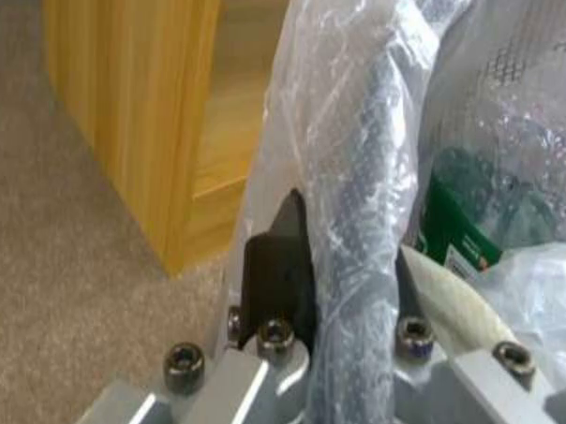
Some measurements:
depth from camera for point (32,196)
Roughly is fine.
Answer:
The photo places point (32,196) at a depth of 57 centimetres.
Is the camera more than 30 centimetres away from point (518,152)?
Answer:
nope
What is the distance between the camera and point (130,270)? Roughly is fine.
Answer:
The depth of point (130,270) is 54 centimetres.
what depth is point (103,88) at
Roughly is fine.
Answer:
Relative to the camera, point (103,88) sits at a depth of 58 centimetres.
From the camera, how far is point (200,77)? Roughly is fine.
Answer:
The camera sees point (200,77) at a depth of 44 centimetres.
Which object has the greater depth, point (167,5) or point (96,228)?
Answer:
As for point (167,5) and point (96,228), the farther away is point (96,228).
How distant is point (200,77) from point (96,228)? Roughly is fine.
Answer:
In the real scene, point (96,228) and point (200,77) are separated by 23 centimetres, point to point.
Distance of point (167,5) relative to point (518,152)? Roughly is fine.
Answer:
A string stretched from point (518,152) to point (167,5) would measure 36 centimetres.
